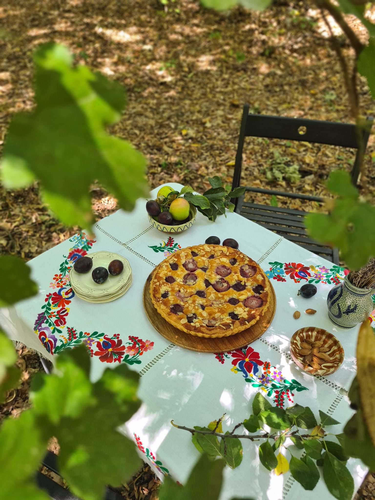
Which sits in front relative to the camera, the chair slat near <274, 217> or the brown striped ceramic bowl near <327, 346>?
I'd say the brown striped ceramic bowl.
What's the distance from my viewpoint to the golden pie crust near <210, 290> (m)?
1.07 m, roughly.
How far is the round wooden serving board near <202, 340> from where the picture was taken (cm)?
100 cm from the camera.
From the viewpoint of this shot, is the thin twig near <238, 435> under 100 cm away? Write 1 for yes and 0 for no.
1
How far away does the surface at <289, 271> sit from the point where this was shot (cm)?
Estimated at 116 cm.
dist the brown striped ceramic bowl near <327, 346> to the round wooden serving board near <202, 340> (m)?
approx 0.26 m
